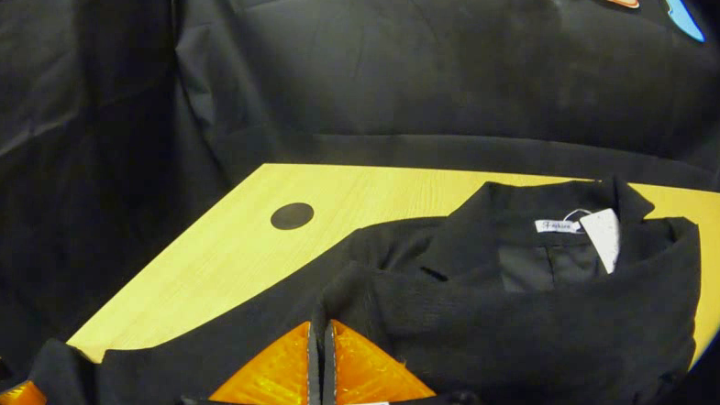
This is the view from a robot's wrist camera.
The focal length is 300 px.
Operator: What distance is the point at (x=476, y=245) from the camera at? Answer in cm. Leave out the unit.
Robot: 24.9
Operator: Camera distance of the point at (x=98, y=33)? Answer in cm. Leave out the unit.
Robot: 39.3
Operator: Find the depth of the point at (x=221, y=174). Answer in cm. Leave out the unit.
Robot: 75.6
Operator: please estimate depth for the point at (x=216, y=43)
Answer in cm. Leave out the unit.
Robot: 56.8
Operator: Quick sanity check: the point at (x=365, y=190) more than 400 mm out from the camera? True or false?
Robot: false
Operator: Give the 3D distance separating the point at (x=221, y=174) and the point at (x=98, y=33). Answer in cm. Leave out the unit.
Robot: 57.4
